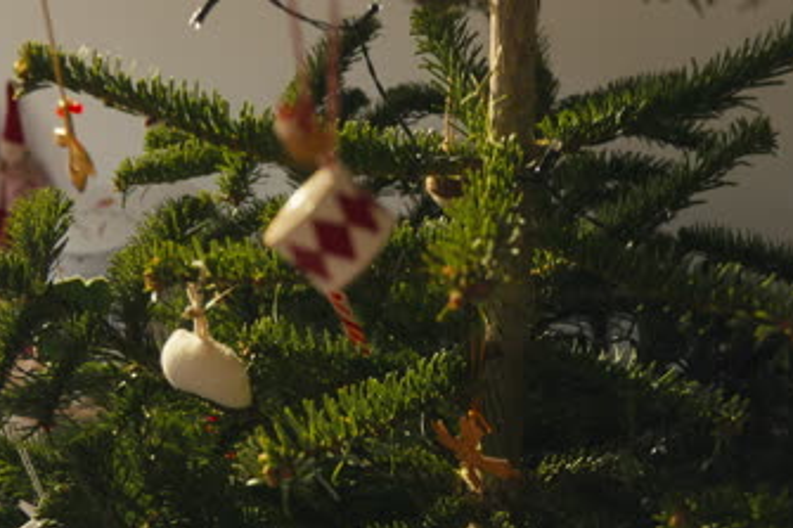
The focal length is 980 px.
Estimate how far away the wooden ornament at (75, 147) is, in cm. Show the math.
Edge pixels: (63, 99), (81, 192)
Physical size ≈ 4.9 cm
Size in pixels = √((81 - 63)² + (192 - 99)²) = 95 px
Distance from the camera = focal length × physical size / size in pixels = 980 × 4.9 / 95 = 50.5 cm
